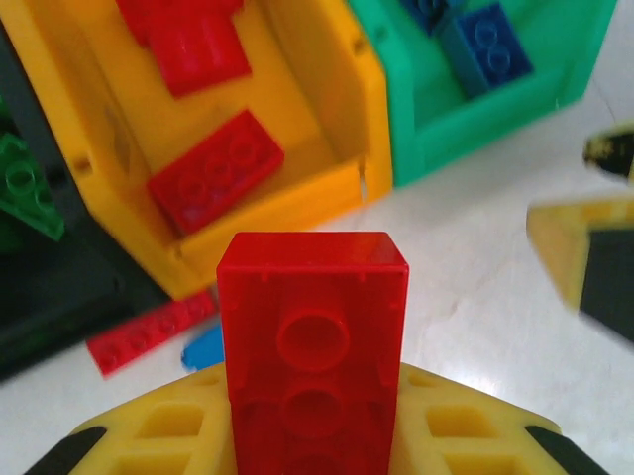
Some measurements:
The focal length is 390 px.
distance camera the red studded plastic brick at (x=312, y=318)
about 6.3 cm
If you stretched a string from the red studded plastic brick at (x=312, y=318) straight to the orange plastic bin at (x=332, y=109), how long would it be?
about 15.3 cm
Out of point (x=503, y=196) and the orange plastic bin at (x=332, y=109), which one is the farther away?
point (x=503, y=196)
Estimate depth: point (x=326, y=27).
about 15.6 cm
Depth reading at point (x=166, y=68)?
about 20.4 cm
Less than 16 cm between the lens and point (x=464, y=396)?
yes
